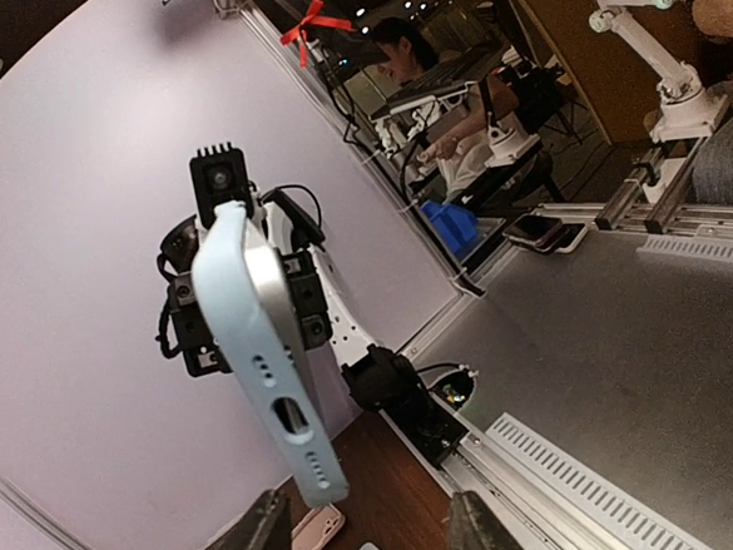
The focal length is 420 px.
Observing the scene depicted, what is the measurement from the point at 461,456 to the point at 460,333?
26.8 centimetres

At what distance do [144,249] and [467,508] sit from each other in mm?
716

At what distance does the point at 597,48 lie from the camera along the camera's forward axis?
2216mm

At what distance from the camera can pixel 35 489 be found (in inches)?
24.58

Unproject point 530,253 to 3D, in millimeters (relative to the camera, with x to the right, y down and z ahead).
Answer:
(322, -44, 786)

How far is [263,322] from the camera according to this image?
0.262 ft

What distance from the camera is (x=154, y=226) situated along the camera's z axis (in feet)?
2.174

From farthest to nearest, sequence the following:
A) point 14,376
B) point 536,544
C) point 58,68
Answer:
point 14,376, point 58,68, point 536,544

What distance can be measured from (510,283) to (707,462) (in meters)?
0.506

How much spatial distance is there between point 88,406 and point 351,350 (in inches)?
21.04

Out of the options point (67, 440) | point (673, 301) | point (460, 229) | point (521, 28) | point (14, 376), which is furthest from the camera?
point (521, 28)

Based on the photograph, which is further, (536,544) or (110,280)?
(110,280)

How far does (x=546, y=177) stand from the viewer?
60.60 inches

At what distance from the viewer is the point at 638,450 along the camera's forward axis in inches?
13.35

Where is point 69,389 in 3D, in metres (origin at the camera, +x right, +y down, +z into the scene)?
(-0.560, 0.208, 0.640)

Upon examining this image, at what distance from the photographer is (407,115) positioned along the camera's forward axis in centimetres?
74.5

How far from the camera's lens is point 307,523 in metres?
0.576

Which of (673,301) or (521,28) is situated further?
(521,28)

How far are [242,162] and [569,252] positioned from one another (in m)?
0.625

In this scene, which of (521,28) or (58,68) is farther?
(521,28)

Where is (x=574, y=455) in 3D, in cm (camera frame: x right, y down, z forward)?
(22.7, 19.4, 39.1)

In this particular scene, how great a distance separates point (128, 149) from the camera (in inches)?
24.83

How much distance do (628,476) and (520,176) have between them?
110.1cm
